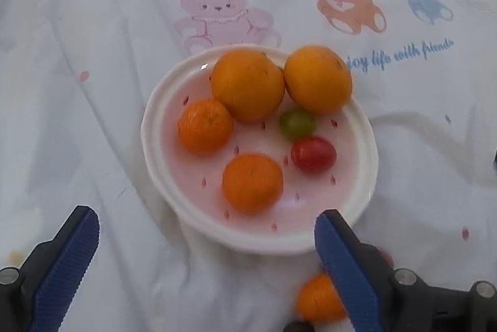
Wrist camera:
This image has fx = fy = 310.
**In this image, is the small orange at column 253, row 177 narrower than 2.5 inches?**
yep

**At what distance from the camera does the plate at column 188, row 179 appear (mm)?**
239 millimeters

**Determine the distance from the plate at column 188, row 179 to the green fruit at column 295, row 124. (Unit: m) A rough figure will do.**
0.10 meters

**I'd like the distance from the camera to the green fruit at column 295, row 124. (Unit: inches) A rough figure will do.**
10 inches

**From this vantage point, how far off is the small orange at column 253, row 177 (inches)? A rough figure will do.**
8 inches

